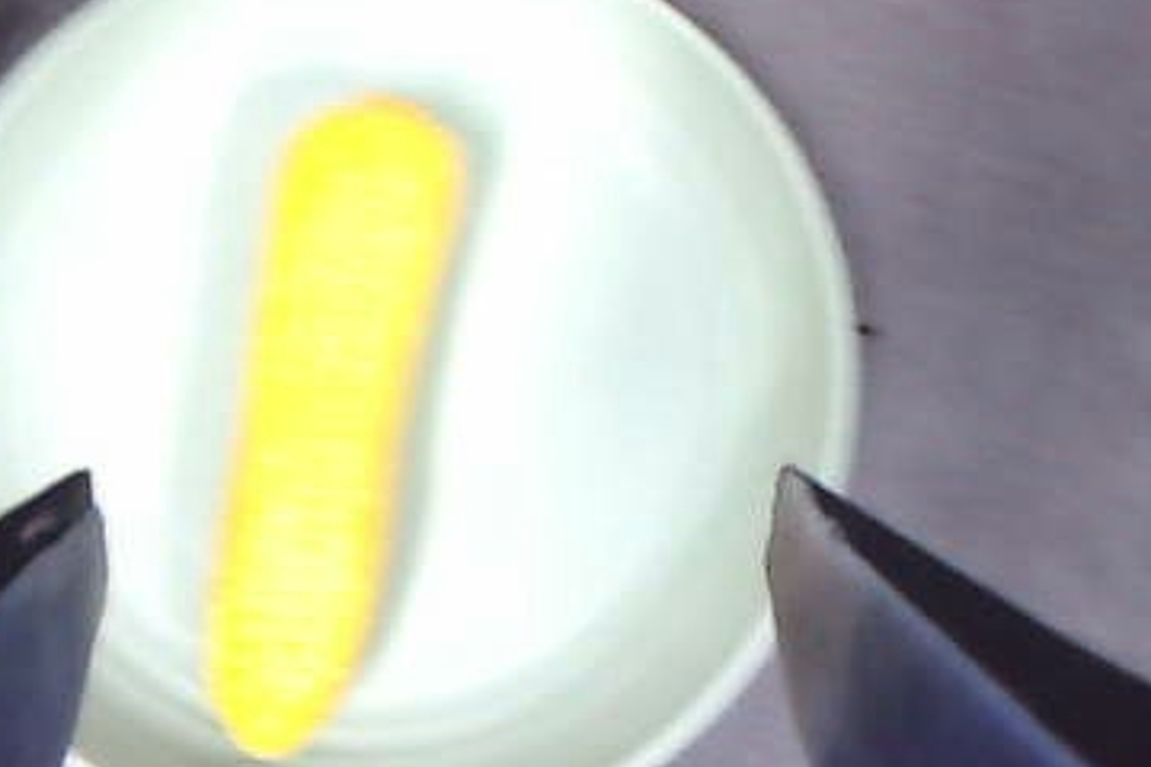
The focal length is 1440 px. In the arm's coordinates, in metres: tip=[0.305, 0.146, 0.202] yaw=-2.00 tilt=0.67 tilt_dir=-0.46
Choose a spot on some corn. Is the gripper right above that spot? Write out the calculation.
Corn: pixel (318, 413)
Where the gripper would land: (411, 602)
Gap right in the picture: about -0.020 m
Gap up in the picture: about 0.034 m
Picture right, in the arm's axes = (cos(yaw), sin(yaw)) = (cos(-2.00), sin(-2.00)) = (-0.416, -0.909)
Picture up, in the arm's axes = (-sin(yaw), cos(yaw)) = (0.909, -0.416)
Move = gap right * picture right + gap up * picture up = -0.020 * (-0.416, -0.909) + 0.034 * (0.909, -0.416) = (0.039, 0.004) m
Target = tip + move = (0.305, 0.146) + (0.039, 0.004) = (0.344, 0.150) m
Length of the move = sqrt(0.039^2 + 0.004^2) = 0.039 m
Lined up (within 0.02 m)? 0.039 >= 0.02, so no
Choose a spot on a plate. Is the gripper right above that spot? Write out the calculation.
Plate: pixel (673, 266)
Where the gripper would land: (411, 602)
Gap right in the picture: about 0.058 m
Gap up in the picture: about 0.074 m
Picture right, in the arm's axes = (cos(yaw), sin(yaw)) = (cos(-2.00), sin(-2.00)) = (-0.416, -0.909)
Picture up, in the arm's axes = (-sin(yaw), cos(yaw)) = (0.909, -0.416)
Move = gap right * picture right + gap up * picture up = 0.058 * (-0.416, -0.909) + 0.074 * (0.909, -0.416) = (0.043, -0.084) m
Target = tip + move = (0.305, 0.146) + (0.043, -0.084) = (0.348, 0.062) m
Length of the move = sqrt(0.043^2 + (-0.084)^2) = 0.094 m
Lined up (within 0.02 m)? 0.094 >= 0.02, so no
